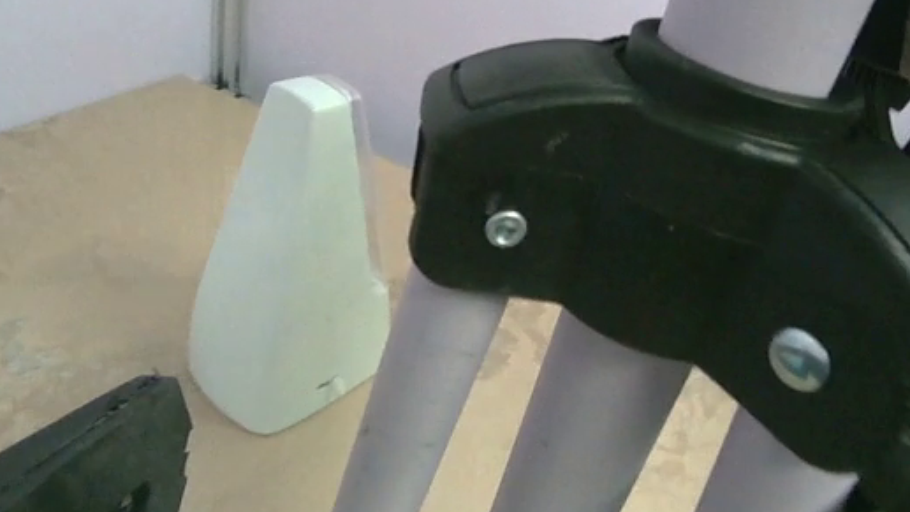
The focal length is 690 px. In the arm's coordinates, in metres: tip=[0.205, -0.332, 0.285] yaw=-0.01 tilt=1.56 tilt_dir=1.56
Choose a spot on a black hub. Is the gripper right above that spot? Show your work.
Black hub: at (706, 257)
Going straight down, the gripper lands at: (488, 414)
Gap right in the picture ≈ 0.018 m
Gap up in the picture ≈ -0.006 m, ignoring height (the point only appears above the landing spot because of the viewpoint)
Picture right, in the arm's axes = (cos(yaw), sin(yaw)) = (cos(-0.01), sin(-0.01)) = (1.000, -0.010)
Picture up, in the arm's axes = (-sin(yaw), cos(yaw)) = (0.010, 1.000)
Move = gap right × picture right + gap up × picture up = 0.018 × (1.000, -0.010) + (-0.006) × (0.010, 1.000) = (0.018, -0.006) m
Goal = tip + move = (0.205, -0.332) + (0.018, -0.006) = (0.223, -0.338) m
Distance to move = √(0.018² + (-0.006)²) = 0.019 m
Lined up (within 0.02 m)? 0.019 < 0.02, so yes
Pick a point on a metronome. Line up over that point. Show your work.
Metronome: at (293, 257)
Going straight down, the gripper lands at: (488, 414)
Gap right in the picture ≈ -0.077 m
Gap up in the picture ≈ 0.240 m
Picture right, in the arm's axes = (cos(yaw), sin(yaw)) = (cos(-0.01), sin(-0.01)) = (1.000, -0.010)
Picture up, in the arm's axes = (-sin(yaw), cos(yaw)) = (0.010, 1.000)
Move = gap right × picture right + gap up × picture up = -0.077 × (1.000, -0.010) + 0.240 × (0.010, 1.000) = (-0.075, 0.241) m
Goal = tip + move = (0.205, -0.332) + (-0.075, 0.241) = (0.130, -0.091) m
Distance to move = √((-0.075)² + 0.241²) = 0.252 m
Already lined up (within 0.02 m)? 0.252 ≥ 0.02, so no
